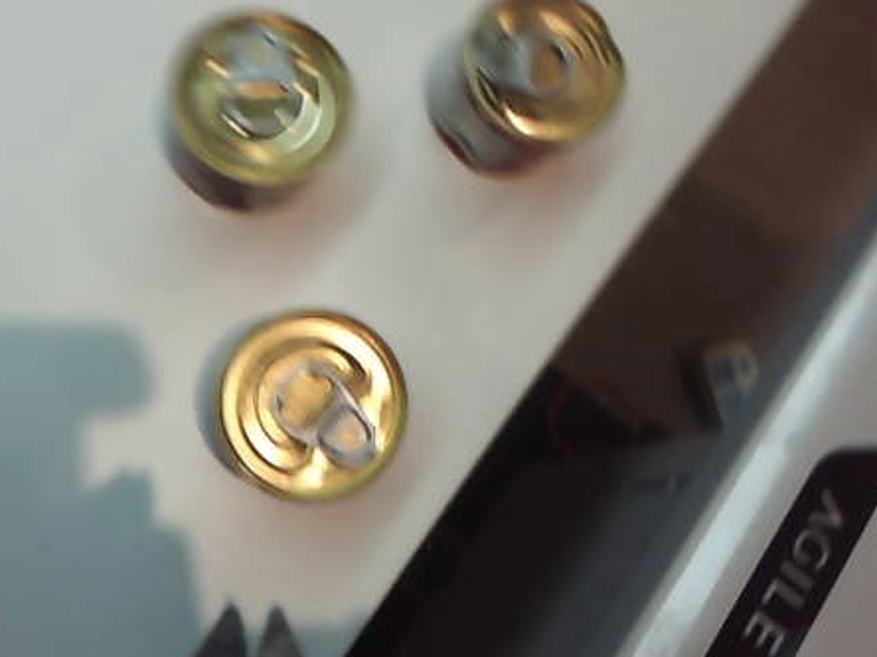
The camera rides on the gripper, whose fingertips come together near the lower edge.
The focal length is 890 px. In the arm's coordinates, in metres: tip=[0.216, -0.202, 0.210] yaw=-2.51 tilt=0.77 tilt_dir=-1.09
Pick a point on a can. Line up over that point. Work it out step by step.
Can: at (263, 91)
Where the gripper would land: (216, 560)
Error right in the image ≈ 0.006 m
Error up in the image ≈ 0.132 m
Image right, in the arm's axes = (cos(yaw), sin(yaw)) = (cos(-2.51), sin(-2.51)) = (-0.807, -0.590)
Image up, in the arm's axes = (-sin(yaw), cos(yaw)) = (0.590, -0.807)
Move = error right * image right + error up * image up = 0.006 * (-0.807, -0.590) + 0.132 * (0.590, -0.807) = (0.073, -0.110) m
New position = tip + move = (0.216, -0.202) + (0.073, -0.110) = (0.289, -0.312) m
Distance to move = sqrt(0.073^2 + (-0.110)^2) = 0.132 m
Already lined up (within 0.02 m)? 0.132 >= 0.02, so no
